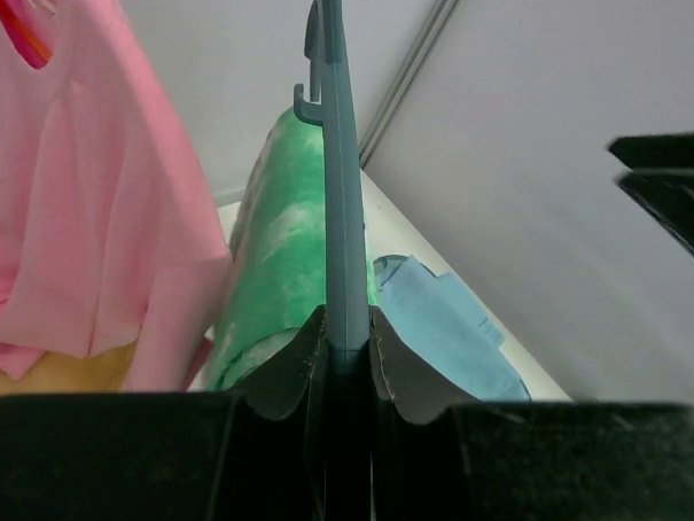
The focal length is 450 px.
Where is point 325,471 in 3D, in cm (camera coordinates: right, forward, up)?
(-0.5, 9.9, -4.7)

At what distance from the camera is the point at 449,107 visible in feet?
2.960

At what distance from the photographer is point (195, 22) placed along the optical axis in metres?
0.546

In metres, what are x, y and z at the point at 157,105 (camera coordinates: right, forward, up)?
(-0.082, 0.192, 0.067)

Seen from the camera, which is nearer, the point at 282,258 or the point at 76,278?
the point at 282,258

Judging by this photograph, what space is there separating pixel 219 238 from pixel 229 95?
1.750 ft

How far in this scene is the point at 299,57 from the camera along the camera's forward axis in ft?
2.339

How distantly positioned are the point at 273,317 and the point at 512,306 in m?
0.875

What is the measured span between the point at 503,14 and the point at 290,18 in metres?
0.389

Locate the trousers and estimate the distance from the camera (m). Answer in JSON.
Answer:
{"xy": [280, 264], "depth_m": 0.183}

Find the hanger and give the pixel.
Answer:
(342, 189)

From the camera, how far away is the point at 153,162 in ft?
0.658

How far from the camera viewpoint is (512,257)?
3.000 feet

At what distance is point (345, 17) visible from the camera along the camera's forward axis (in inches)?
27.87

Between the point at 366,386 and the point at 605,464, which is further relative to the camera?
the point at 366,386

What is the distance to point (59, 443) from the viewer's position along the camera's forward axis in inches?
1.27

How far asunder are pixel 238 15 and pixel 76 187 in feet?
1.307

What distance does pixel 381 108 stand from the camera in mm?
989

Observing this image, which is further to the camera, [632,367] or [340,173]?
[632,367]
